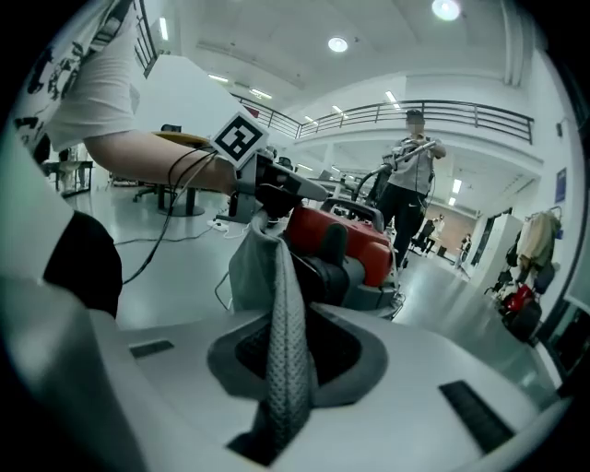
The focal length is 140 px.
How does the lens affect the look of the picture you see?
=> Fisheye distortion with dark corners
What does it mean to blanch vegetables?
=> Boil them briefly, then cool in ice water
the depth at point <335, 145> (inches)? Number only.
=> 162.3
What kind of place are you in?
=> A large indoor room with a railed upper level
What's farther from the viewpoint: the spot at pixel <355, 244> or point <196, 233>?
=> point <196, 233>
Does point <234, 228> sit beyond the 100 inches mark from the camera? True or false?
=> False.
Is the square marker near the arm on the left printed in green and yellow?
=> No, the square marker is black and white.
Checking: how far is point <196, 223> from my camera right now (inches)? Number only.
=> 44.2
